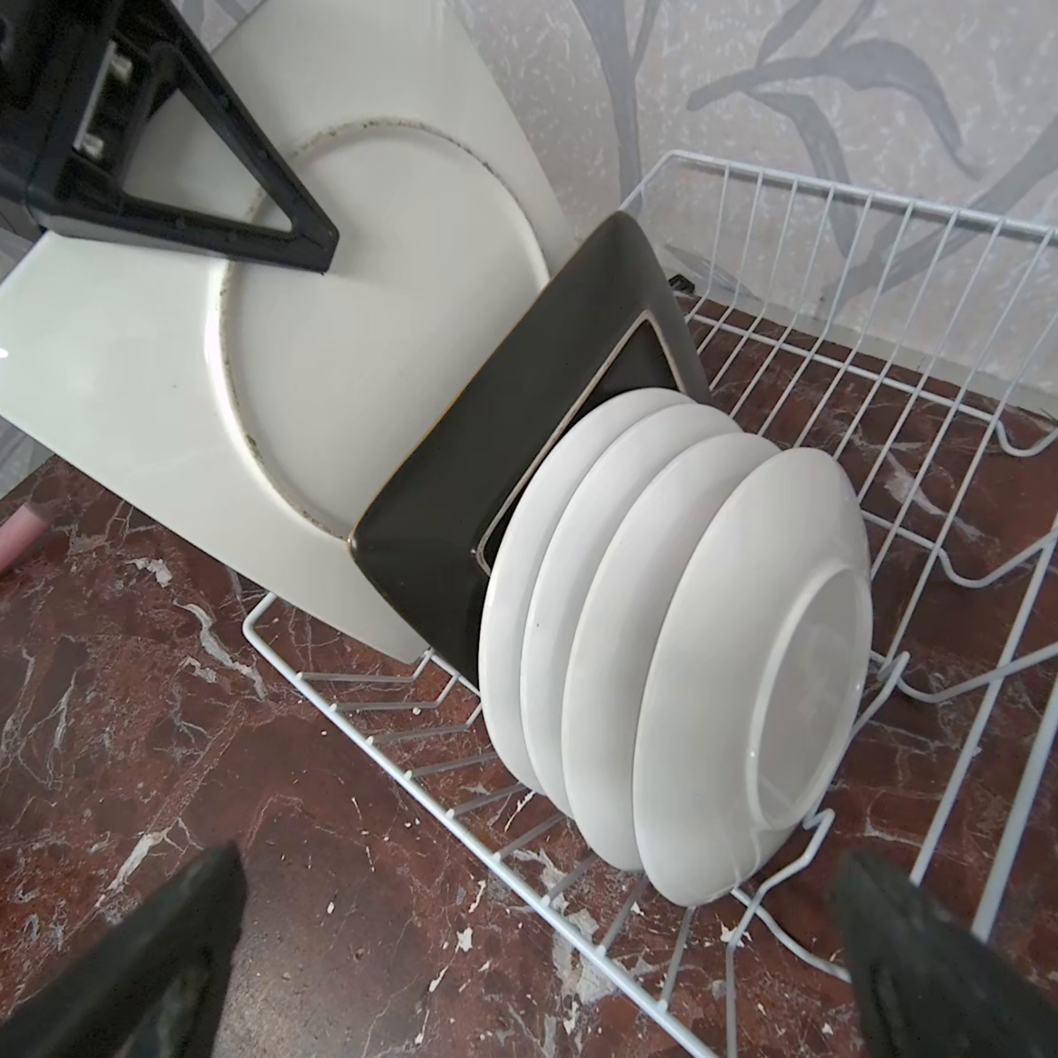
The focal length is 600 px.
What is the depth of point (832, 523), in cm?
24.9
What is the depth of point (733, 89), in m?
0.450
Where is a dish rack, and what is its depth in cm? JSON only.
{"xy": [953, 343], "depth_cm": 46.8}
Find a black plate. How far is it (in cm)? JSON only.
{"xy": [600, 339], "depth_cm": 26.0}
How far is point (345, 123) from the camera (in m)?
0.212
